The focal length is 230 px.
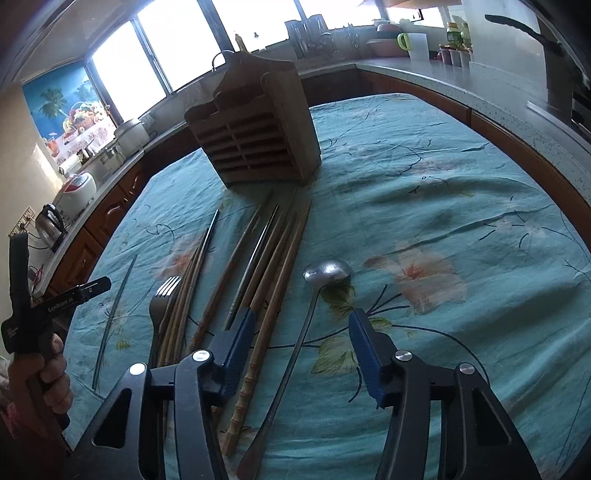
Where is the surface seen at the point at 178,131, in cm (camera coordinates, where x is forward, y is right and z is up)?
(111.4, -75.5, 75.6)

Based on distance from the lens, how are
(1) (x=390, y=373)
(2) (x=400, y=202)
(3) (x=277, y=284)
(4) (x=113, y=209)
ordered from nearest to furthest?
(1) (x=390, y=373) < (3) (x=277, y=284) < (2) (x=400, y=202) < (4) (x=113, y=209)

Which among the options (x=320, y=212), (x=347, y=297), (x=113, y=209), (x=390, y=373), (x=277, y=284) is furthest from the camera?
(x=113, y=209)

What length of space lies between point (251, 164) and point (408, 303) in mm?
240

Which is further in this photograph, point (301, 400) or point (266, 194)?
point (266, 194)

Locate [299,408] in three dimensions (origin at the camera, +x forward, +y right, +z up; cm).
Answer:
(11.4, 0.0, -9.4)

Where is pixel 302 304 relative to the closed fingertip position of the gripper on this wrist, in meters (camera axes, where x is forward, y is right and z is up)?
(0.034, 0.001, 0.000)

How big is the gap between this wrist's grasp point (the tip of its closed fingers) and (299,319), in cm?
2.8

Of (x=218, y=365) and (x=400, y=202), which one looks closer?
(x=218, y=365)

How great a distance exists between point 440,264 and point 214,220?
0.828 feet

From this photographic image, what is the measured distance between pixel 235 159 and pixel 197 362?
0.878 ft

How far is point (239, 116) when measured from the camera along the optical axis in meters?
0.21

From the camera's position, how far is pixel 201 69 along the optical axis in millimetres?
1331

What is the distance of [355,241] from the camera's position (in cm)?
18.4

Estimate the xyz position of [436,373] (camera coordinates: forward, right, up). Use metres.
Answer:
(0.065, 0.051, -0.045)

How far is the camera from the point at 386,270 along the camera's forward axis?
0.16 metres

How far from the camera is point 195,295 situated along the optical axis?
202mm

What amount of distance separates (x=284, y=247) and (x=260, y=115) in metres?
0.14

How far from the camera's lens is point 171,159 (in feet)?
4.10

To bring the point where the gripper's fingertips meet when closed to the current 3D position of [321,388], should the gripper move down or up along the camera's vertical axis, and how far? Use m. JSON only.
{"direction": "down", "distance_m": 0.045}

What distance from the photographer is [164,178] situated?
526mm

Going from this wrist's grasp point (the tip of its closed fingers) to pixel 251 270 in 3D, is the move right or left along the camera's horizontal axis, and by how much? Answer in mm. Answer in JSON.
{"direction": "left", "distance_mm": 44}

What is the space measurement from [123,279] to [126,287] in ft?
0.09

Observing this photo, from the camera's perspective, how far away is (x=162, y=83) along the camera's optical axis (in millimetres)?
1333

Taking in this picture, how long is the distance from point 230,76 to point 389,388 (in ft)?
1.17

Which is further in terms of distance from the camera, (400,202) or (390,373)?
(400,202)

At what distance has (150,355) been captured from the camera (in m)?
0.17
